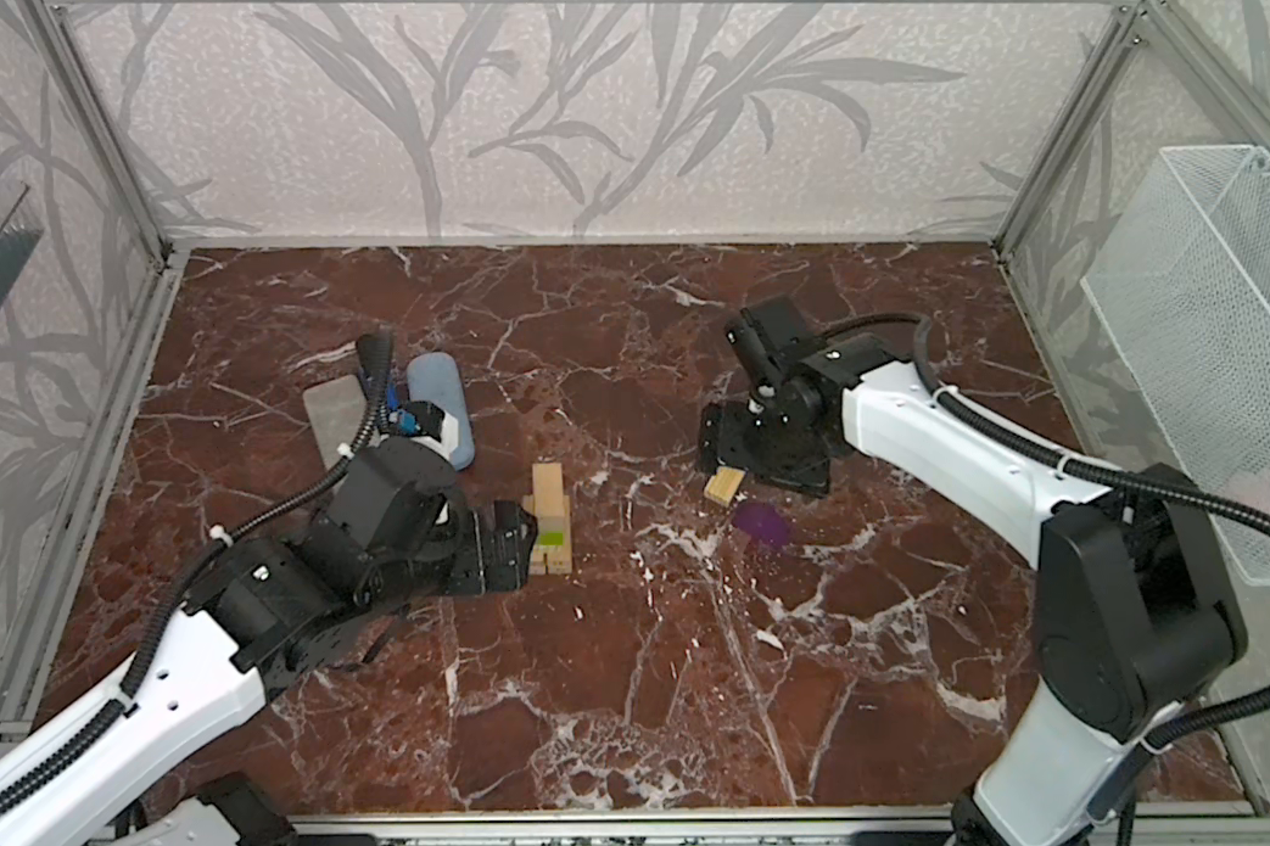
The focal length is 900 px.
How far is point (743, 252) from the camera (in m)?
1.245
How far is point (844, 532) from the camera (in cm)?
96.6
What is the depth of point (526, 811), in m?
0.793
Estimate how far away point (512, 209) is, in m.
1.245
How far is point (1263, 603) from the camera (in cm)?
85.6
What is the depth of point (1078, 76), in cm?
107.9
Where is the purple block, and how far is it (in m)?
(764, 521), 0.955 m
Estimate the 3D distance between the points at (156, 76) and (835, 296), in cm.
89.8
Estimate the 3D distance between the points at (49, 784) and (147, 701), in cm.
5.4
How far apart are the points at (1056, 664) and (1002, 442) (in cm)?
12.8
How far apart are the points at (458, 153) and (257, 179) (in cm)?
27.4
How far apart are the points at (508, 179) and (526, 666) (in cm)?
62.2
